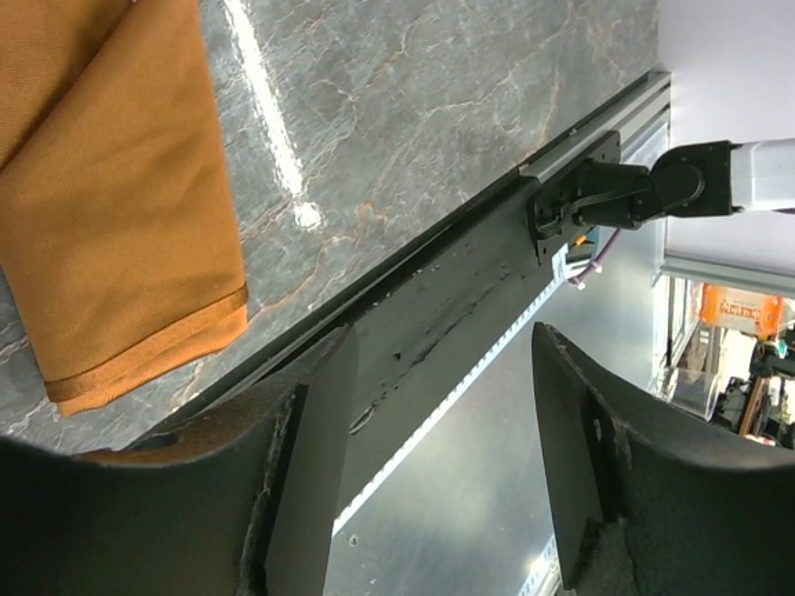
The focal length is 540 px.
**How much reach is still needed along the approach axis to get level with the cloth at <120, 254> (centimetres)? Return JSON.**
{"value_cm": 5.1}

**Lateral offset, tool tip to the cloth at <120, 254> (centimetres)? Return JSON. Use signs: + is right.**
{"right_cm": -12.2}

